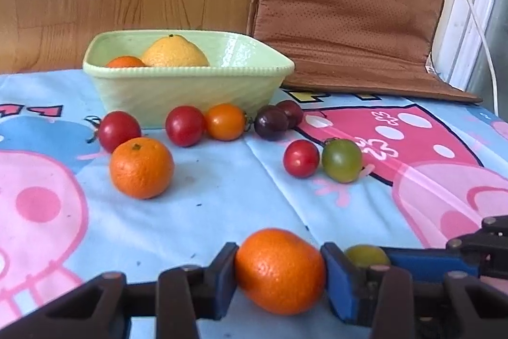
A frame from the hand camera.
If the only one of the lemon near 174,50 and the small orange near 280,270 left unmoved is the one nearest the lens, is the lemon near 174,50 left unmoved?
No.
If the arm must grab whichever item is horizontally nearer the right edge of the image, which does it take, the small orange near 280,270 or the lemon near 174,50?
The small orange.
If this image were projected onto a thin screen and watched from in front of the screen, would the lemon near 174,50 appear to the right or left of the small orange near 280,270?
Left.
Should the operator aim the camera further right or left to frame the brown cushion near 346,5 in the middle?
Right.
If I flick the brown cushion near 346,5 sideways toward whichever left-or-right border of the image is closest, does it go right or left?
Right.
